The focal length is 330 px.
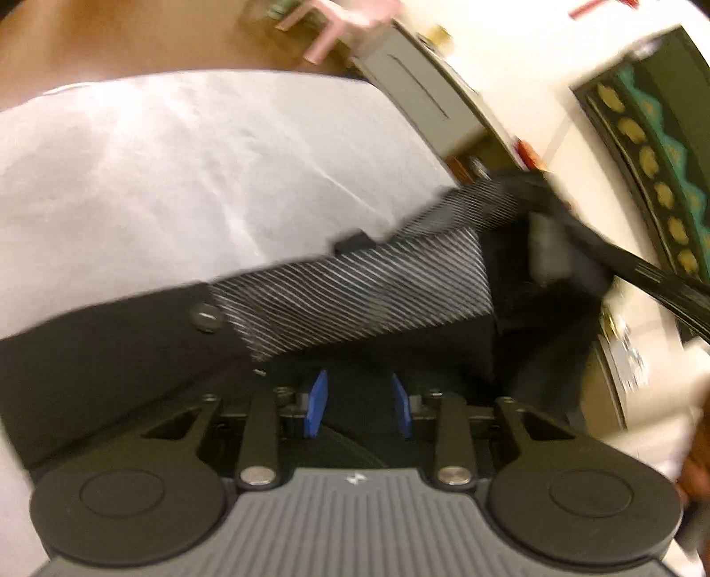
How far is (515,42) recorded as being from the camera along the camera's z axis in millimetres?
1057

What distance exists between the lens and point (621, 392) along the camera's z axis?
4.151 feet

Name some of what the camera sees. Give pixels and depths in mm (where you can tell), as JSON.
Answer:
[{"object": "button", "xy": [205, 317]}, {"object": "black garment", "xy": [102, 355]}, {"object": "white sheet", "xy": [178, 168], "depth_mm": 138}, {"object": "grey striped waistband", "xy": [355, 293]}]

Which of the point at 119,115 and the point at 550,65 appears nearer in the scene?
the point at 119,115

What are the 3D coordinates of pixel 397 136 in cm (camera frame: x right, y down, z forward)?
(4.5, -18.2, 32.7)

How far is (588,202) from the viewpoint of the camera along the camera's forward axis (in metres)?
1.240

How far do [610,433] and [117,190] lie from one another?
198.1 cm

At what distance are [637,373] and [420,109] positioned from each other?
5.806ft

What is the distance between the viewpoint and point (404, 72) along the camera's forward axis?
3.734 feet

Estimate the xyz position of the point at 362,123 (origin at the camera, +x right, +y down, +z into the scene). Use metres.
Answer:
(0.007, -0.174, 0.285)

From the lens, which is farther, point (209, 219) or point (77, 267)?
point (209, 219)

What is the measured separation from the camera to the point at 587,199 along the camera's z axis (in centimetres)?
123.5

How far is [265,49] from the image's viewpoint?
1.154 metres

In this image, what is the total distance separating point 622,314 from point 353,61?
1832 mm

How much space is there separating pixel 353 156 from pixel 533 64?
1.536 m

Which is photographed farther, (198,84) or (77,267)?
(198,84)

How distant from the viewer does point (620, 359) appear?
132.5cm

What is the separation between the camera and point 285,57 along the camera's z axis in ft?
4.011
